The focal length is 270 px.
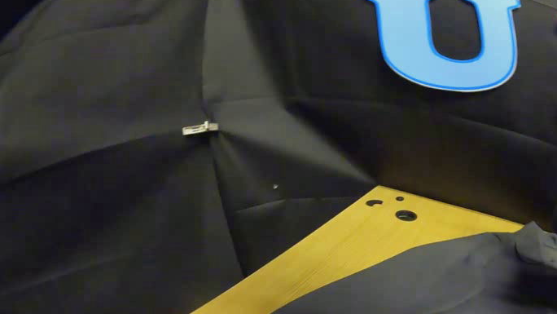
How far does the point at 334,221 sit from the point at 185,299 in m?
0.501

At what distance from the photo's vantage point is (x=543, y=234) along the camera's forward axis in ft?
1.123

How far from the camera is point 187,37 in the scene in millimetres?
607

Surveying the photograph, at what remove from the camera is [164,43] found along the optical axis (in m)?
0.577

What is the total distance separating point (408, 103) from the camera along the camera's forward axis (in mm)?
531

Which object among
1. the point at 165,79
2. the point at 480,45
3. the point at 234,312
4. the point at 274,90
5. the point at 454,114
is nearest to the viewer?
the point at 234,312

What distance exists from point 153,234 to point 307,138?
508 millimetres

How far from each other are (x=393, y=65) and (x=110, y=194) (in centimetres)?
71.6

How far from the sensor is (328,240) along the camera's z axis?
47.9 centimetres

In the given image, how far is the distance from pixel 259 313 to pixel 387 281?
206 millimetres

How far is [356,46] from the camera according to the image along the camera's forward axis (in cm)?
55.0

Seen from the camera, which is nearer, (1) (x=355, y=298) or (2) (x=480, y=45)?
(1) (x=355, y=298)

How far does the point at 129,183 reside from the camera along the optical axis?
0.563m

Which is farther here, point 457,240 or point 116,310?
point 116,310

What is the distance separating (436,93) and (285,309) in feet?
1.785

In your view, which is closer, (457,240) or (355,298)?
(355,298)

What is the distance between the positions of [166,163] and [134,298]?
0.413 metres

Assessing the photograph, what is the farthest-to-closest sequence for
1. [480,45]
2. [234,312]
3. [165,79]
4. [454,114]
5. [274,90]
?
[274,90], [165,79], [454,114], [480,45], [234,312]

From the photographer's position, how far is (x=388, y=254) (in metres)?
0.408

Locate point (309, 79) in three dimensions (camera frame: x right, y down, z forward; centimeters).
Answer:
(7.3, -24.1, 67.9)

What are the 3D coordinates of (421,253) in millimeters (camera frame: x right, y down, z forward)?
(260, 191, 393)

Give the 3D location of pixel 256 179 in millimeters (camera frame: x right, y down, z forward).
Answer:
(-64, 72, 741)

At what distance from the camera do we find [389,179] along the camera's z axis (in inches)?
26.41
